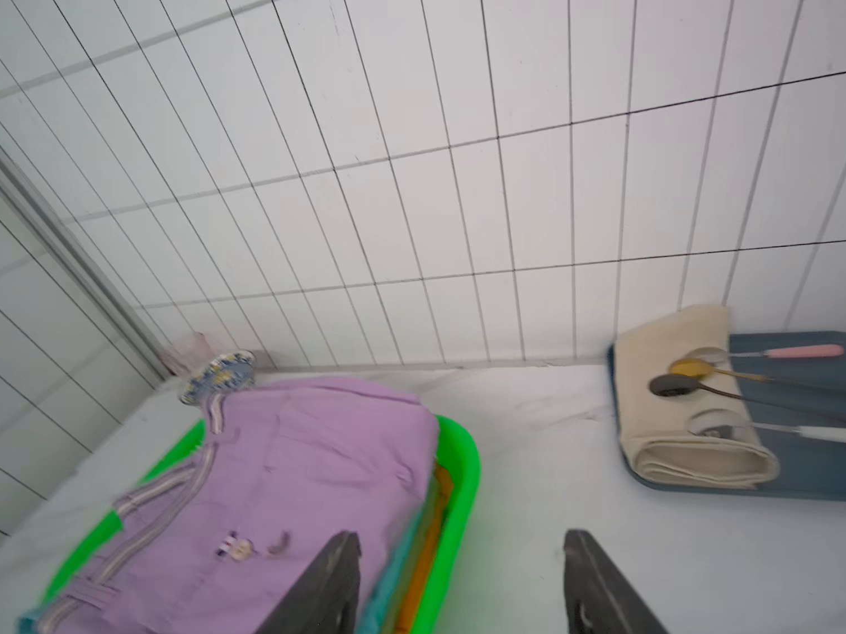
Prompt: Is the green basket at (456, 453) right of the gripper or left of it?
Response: Left

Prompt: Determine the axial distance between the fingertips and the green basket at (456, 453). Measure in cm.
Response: 21.3cm

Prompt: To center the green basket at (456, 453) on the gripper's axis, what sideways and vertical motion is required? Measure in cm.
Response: 1.3cm left and 16.6cm down

